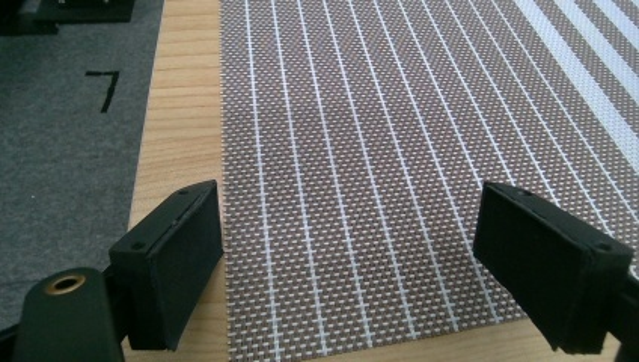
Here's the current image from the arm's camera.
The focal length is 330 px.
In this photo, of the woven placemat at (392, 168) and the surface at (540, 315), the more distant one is the woven placemat at (392, 168).
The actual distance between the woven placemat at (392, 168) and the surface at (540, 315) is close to sixty-two millimetres.
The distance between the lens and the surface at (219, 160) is one hundred sixteen millimetres.
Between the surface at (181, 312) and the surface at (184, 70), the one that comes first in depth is the surface at (181, 312).
